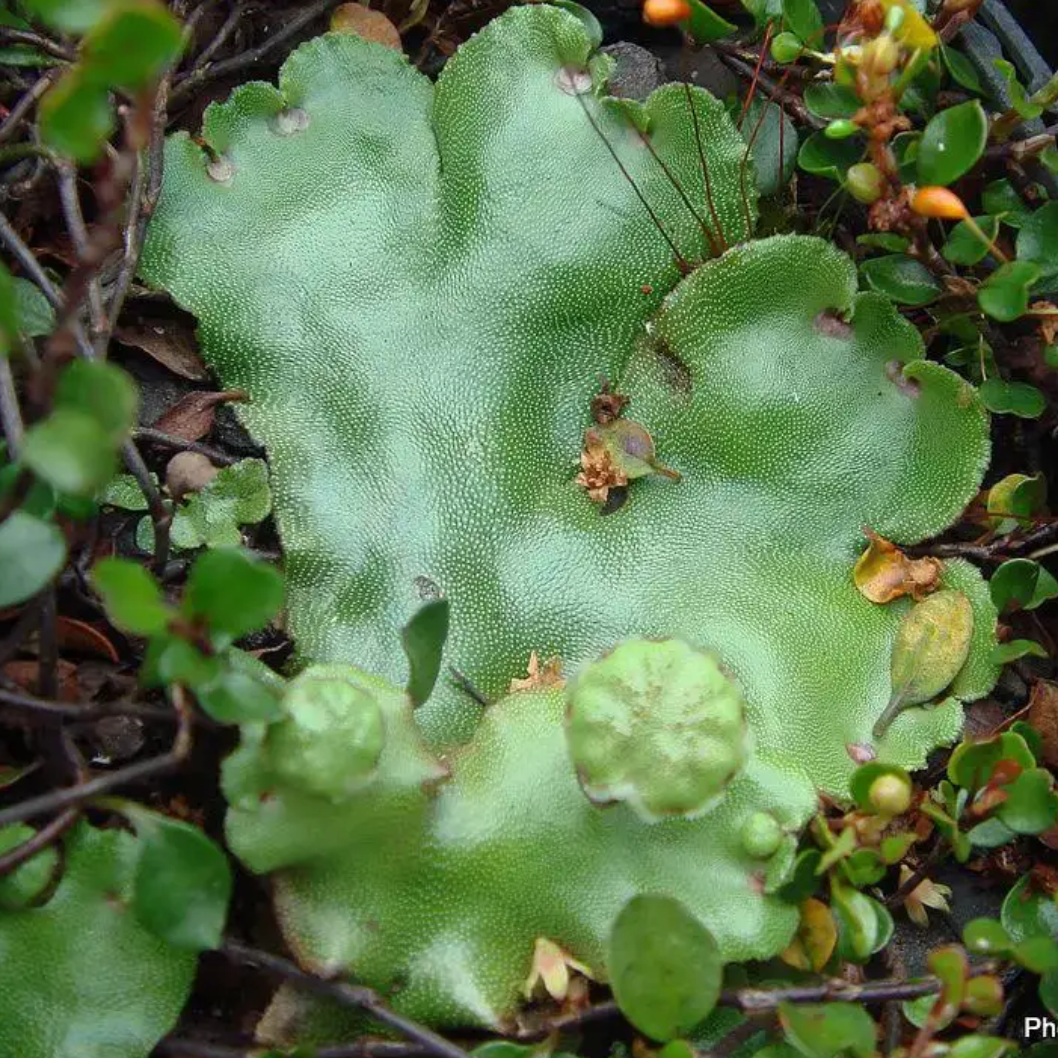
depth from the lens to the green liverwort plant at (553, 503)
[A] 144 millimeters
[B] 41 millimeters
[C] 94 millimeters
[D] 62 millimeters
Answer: A
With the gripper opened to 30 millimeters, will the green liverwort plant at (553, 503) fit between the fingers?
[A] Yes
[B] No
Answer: B
